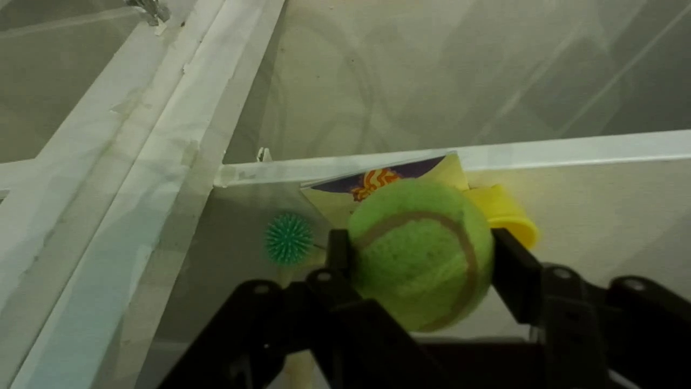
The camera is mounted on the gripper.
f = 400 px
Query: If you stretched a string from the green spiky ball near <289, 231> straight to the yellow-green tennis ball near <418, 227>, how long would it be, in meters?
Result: I'd say 0.152 m.
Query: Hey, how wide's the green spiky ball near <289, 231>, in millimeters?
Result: Looks like 34 mm.
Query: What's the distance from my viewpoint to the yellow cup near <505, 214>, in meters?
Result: I'd estimate 0.217 m.
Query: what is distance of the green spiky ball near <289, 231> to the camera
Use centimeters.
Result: Roughly 28.6 cm.
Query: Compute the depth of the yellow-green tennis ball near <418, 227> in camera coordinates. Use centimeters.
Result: Maybe 15.2 cm.
